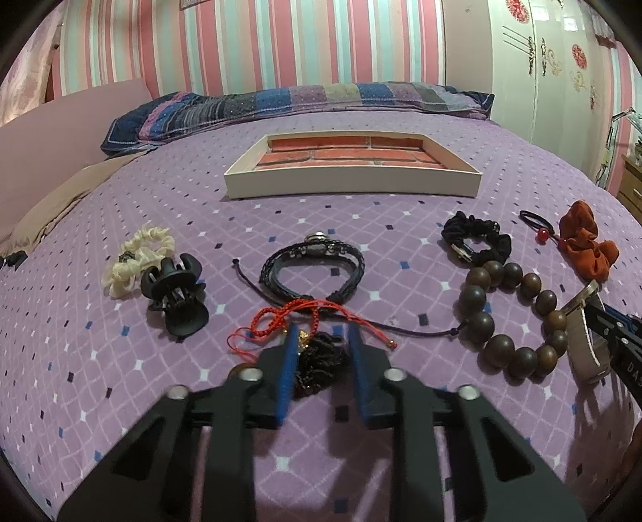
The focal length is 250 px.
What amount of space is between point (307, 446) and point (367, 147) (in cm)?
49.3

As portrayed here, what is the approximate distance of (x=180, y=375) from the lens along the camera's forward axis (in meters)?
0.124

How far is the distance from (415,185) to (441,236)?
0.326 feet

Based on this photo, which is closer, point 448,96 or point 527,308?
point 527,308

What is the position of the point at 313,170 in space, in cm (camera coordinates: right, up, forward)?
(-0.9, 10.8, 27.3)

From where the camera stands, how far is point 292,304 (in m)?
0.147

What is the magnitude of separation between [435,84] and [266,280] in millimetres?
2067

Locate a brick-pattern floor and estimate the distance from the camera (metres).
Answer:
(353, 183), 0.281 metres

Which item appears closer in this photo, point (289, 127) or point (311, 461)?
point (311, 461)

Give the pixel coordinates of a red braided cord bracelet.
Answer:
(281, 315)

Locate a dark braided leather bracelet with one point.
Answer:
[313, 261]

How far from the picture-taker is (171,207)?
30.6cm

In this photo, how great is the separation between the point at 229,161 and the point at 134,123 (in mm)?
1191

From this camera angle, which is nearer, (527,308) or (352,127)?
(527,308)

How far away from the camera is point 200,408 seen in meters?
0.058

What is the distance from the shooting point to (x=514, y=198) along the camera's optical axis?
0.281 meters

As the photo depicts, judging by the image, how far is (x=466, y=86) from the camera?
44.50 inches

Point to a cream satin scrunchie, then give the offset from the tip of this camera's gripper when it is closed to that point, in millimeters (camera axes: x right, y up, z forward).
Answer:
[137, 257], offset (-152, 40, 33)

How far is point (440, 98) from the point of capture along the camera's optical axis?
3.368 feet

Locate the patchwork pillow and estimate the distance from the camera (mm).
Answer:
[289,105], 967 mm

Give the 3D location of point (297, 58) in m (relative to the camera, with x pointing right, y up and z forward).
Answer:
(-0.163, 1.424, 1.279)

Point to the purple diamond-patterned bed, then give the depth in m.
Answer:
(401,225), 0.223 m

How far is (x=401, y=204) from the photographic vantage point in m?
0.258
